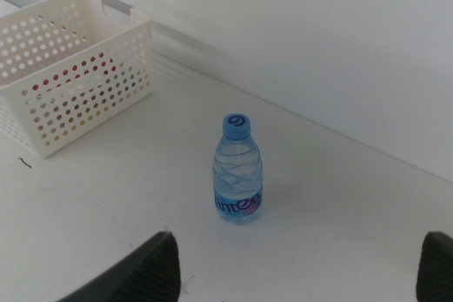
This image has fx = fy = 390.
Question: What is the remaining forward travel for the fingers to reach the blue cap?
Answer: 12.9 inches

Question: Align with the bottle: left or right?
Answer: left

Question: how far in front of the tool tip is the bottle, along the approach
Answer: 13.1 inches

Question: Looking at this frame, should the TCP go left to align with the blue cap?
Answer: yes

